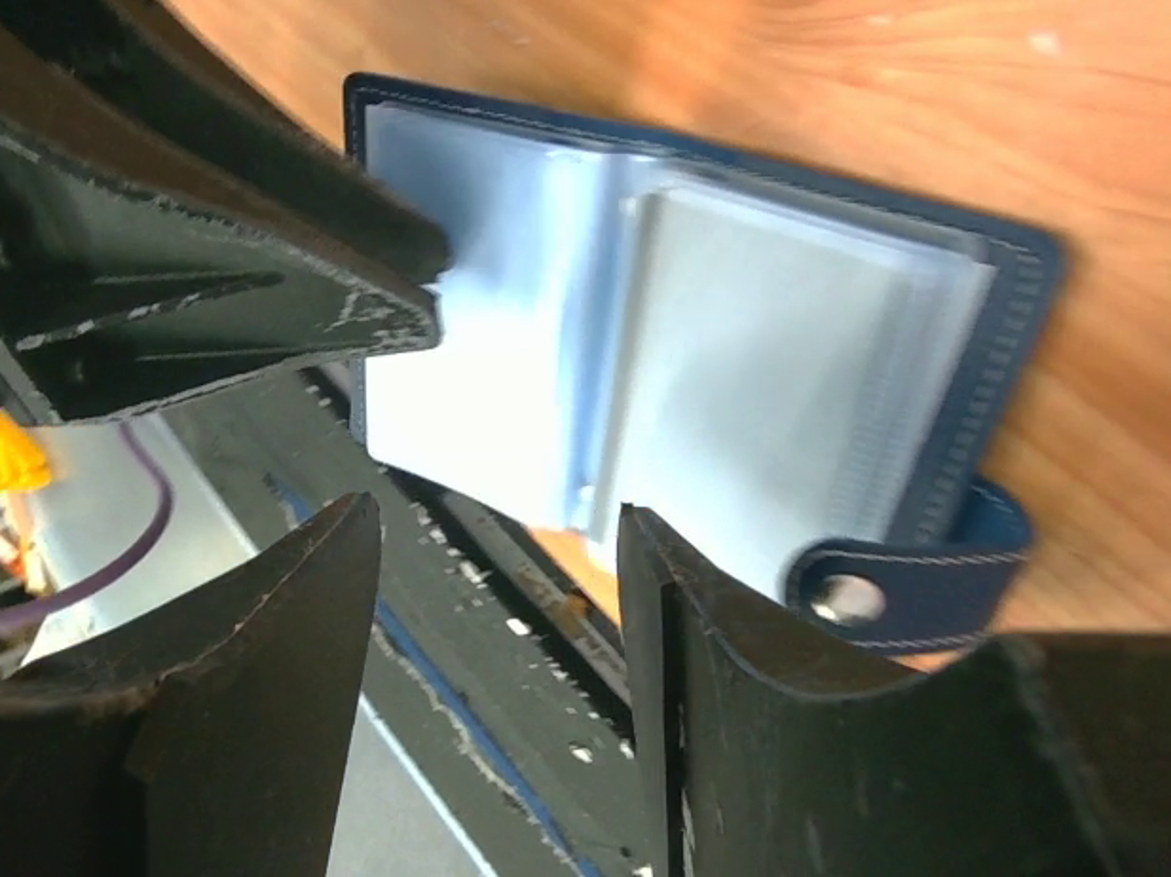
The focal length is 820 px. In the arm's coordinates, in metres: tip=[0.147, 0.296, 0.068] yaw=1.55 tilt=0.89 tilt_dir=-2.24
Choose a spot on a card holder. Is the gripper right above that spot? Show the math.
Card holder: at (739, 325)
Spot straight below the gripper: (643, 443)
Gap right in the picture ~ 0.020 m
Gap up in the picture ~ 0.029 m
Picture right, in the arm's axes = (cos(yaw), sin(yaw)) = (cos(1.55), sin(1.55)) = (0.021, 1.000)
Picture up, in the arm's axes = (-sin(yaw), cos(yaw)) = (-1.000, 0.021)
Move = gap right * picture right + gap up * picture up = 0.020 * (0.021, 1.000) + 0.029 * (-1.000, 0.021) = (-0.029, 0.021) m
Goal = tip + move = (0.147, 0.296) + (-0.029, 0.021) = (0.118, 0.317) m
Distance to move = sqrt((-0.029)**2 + 0.021**2) = 0.036 m
Lined up (within 0.02 m)? 0.036 >= 0.02, so no
